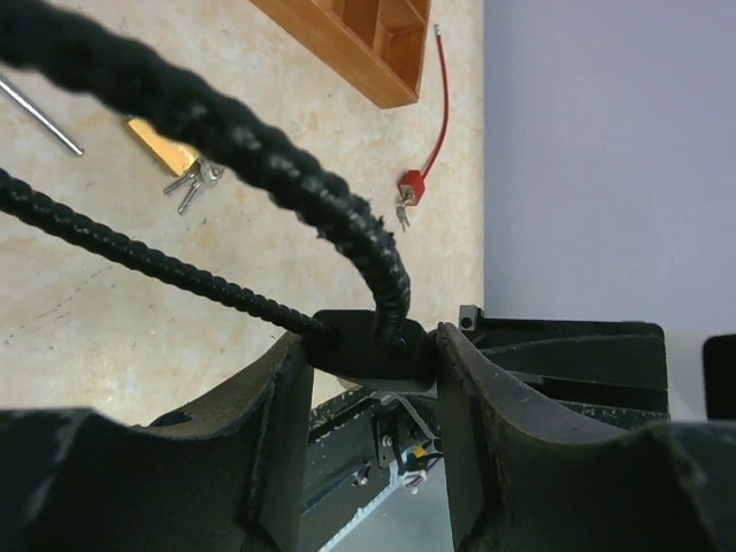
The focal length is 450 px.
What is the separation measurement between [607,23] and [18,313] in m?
0.81

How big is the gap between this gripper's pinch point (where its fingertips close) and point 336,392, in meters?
0.34

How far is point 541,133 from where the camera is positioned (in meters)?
0.75

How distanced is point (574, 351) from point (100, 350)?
0.27m

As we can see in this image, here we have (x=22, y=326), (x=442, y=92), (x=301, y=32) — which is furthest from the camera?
(x=442, y=92)

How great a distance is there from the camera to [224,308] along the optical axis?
35.0 centimetres

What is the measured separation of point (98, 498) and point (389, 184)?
1.684ft

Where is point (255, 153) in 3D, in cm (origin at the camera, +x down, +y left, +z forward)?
(-1.5, 1.4, 5.3)

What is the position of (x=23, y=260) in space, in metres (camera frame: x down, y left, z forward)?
(-0.009, 0.191, 0.242)

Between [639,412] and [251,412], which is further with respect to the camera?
[639,412]

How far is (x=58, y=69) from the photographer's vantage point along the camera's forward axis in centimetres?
4.5

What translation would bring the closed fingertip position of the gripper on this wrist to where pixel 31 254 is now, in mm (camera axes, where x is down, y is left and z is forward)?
(-31, 189, 95)

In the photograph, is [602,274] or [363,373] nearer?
[363,373]

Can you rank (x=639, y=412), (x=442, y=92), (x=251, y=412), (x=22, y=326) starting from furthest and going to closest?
1. (x=442, y=92)
2. (x=22, y=326)
3. (x=639, y=412)
4. (x=251, y=412)

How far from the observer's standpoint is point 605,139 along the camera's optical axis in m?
0.69

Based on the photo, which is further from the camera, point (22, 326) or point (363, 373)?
point (22, 326)

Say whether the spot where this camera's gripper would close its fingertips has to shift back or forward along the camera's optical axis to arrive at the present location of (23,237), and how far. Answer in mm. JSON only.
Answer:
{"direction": "forward", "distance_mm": 92}

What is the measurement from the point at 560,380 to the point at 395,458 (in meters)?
0.42

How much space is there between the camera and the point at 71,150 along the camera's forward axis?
0.836ft

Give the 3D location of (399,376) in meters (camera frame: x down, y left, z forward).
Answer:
(0.026, -0.007, 0.116)

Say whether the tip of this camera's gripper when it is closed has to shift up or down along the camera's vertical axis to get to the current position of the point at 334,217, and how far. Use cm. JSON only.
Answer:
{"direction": "up", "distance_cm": 2.8}

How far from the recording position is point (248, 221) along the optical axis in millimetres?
365

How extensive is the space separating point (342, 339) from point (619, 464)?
0.09 m

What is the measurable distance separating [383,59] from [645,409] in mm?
443

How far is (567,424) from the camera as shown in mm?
69

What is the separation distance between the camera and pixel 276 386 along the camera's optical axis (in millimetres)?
93

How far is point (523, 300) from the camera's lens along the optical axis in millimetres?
795
